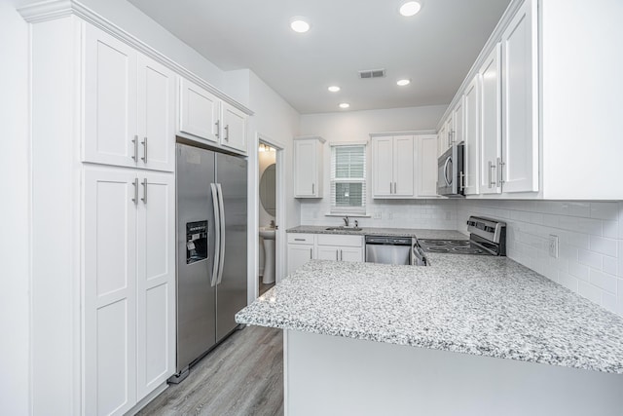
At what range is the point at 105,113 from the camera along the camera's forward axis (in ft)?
5.35

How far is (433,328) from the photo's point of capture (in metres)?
1.00

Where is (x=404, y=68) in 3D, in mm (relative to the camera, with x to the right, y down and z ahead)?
(979, -1467, 3188)

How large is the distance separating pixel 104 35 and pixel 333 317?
1.84 m

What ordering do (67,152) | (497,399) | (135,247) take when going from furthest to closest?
(135,247), (67,152), (497,399)

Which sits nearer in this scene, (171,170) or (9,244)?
(9,244)

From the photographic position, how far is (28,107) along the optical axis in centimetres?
157

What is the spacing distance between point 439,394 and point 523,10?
157 centimetres

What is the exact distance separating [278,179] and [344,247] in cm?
130

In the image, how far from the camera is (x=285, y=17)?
2305 millimetres

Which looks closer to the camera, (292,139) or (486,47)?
(486,47)

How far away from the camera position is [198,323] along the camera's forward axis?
240 centimetres

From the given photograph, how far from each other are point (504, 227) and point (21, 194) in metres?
3.11

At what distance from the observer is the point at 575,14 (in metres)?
1.07

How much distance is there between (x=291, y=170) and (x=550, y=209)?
3.26 metres

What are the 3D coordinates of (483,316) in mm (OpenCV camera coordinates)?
(633, 398, 1115)

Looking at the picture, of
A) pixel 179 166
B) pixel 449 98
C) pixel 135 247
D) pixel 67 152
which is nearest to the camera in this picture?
pixel 67 152

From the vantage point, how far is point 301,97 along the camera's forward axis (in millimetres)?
4133

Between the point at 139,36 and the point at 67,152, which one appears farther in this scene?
the point at 139,36

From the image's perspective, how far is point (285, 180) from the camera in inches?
167

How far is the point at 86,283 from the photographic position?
5.01 feet

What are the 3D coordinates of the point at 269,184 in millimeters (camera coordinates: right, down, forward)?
(-718, -396, 5129)

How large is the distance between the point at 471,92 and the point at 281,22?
1.52m
